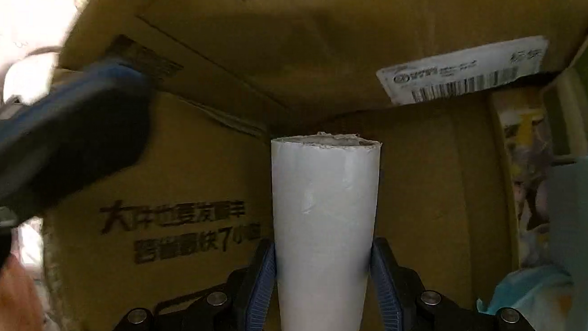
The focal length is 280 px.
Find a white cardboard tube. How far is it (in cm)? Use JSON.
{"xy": [324, 210], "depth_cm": 9.5}
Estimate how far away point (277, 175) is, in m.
0.10
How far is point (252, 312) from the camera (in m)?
0.08
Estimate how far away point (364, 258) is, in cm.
10.8
